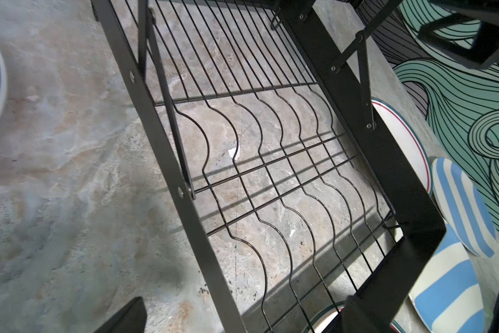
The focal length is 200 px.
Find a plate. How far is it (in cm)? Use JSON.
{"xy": [401, 131], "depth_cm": 40.9}
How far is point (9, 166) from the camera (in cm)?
15.4
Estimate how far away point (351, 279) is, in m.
0.240
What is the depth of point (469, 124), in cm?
50.9
